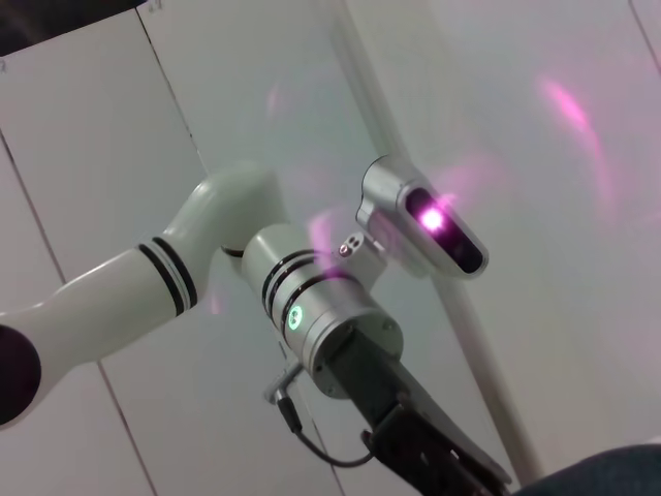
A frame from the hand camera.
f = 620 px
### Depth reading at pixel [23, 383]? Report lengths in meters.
It's about 0.36 m away.

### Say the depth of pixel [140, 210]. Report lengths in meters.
Estimated at 1.26 m.

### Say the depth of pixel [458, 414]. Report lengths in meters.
1.27 m.

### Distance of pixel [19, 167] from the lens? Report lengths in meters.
It's roughly 1.26 m from the lens.

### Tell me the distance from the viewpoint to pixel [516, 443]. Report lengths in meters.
Looks like 1.20 m.

